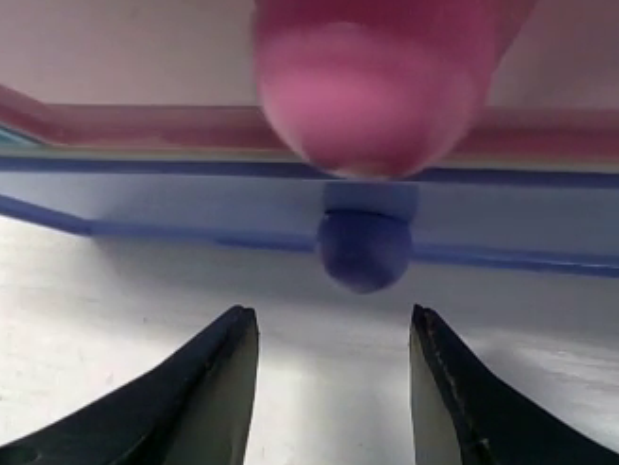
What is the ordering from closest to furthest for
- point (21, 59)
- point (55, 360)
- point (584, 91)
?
1. point (584, 91)
2. point (21, 59)
3. point (55, 360)

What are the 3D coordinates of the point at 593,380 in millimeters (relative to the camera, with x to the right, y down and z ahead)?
(61, 32, 154)

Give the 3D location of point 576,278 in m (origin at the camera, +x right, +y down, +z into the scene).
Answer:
(0.059, 0.010, 0.160)

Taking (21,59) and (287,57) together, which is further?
(21,59)

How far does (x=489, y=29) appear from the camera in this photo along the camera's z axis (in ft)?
0.200

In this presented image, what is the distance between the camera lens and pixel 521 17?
67 mm

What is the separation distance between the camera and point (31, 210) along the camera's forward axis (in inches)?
8.11

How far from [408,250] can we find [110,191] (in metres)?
0.067

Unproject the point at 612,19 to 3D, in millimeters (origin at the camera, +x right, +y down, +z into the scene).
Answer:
(27, -19, 65)

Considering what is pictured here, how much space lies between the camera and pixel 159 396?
10.0 centimetres

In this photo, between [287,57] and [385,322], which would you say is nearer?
[287,57]

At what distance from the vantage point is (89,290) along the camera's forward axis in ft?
0.751

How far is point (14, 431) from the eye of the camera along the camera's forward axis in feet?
0.758

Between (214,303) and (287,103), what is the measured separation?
15.1cm

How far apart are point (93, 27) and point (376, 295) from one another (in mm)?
111

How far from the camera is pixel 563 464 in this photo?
0.243 feet

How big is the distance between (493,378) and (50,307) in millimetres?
168

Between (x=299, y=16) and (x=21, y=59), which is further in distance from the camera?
(x=21, y=59)

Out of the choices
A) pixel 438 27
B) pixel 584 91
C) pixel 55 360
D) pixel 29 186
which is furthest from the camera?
pixel 55 360

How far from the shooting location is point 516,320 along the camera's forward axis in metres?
0.165

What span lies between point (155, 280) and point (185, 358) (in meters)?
0.104

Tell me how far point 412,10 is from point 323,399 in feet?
0.463

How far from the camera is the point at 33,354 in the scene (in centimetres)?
23.4
